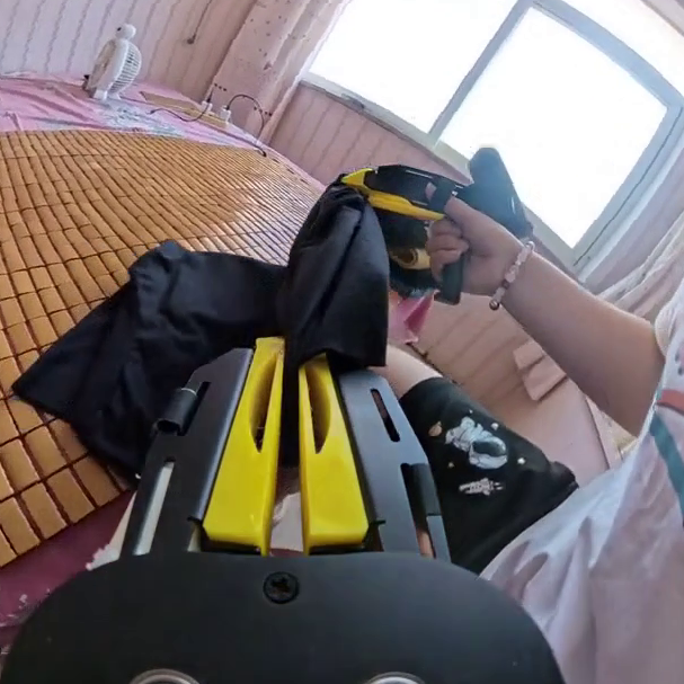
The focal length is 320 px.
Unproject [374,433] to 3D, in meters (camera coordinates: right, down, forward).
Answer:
(0.009, 0.025, 0.085)

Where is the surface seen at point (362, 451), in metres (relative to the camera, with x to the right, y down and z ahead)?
(0.006, 0.028, 0.080)

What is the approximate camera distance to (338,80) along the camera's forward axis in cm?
168.7

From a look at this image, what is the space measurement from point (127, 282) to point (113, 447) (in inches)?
8.74

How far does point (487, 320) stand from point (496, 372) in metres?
0.305

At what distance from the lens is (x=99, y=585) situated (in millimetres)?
36

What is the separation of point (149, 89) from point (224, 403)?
2.081 m

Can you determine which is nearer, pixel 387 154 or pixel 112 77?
pixel 112 77

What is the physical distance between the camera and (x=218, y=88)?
5.694 ft

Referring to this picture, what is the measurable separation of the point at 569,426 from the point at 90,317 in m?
1.567

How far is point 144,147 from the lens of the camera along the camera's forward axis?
2.171ft

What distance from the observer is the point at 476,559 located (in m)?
0.227

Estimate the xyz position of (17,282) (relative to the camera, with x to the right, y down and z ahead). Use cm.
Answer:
(-37.3, -7.0, 23.7)

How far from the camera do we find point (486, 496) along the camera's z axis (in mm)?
274

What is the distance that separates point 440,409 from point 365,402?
30.8 cm

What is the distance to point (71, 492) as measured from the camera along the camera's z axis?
0.560 feet

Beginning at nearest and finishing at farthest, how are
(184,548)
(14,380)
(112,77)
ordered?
(184,548) < (14,380) < (112,77)

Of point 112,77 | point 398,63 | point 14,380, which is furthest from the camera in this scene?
point 398,63

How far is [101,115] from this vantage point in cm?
67.8

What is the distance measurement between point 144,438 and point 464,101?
2122mm

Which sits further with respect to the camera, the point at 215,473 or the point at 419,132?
the point at 419,132

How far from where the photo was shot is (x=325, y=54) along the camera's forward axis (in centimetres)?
163.9
